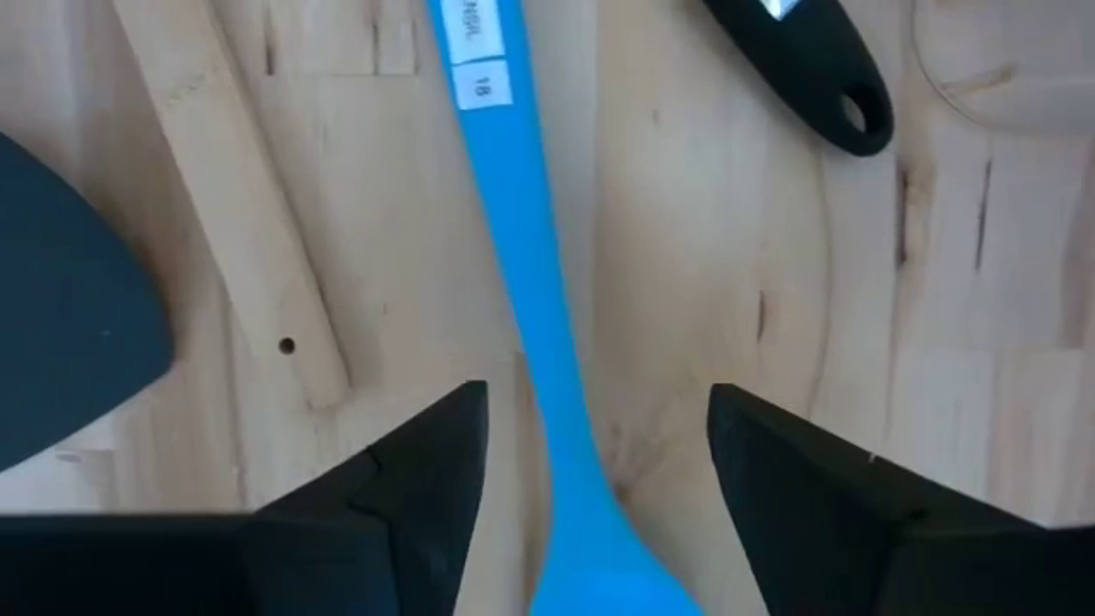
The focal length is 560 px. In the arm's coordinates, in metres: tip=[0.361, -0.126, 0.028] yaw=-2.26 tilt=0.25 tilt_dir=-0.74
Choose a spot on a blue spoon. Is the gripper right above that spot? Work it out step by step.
Blue spoon: pixel (522, 293)
Where the gripper would land: (585, 362)
Offset right in the image ≈ -0.017 m
Offset up in the image ≈ 0.020 m
Image right, in the arm's axes = (cos(yaw), sin(yaw)) = (cos(-2.26), sin(-2.26)) = (-0.636, -0.772)
Image up, in the arm's axes = (-sin(yaw), cos(yaw)) = (0.772, -0.636)
Move = offset right * image right + offset up * image up = -0.017 * (-0.636, -0.772) + 0.020 * (0.772, -0.636) = (0.026, 0.000) m
Goal = tip + move = (0.361, -0.126) + (0.026, 0.000) = (0.387, -0.126) m
Length of the move = sqrt(0.026^2 + 0.000^2) = 0.026 m
Lined up (within 0.02 m)? 0.026 >= 0.02, so no
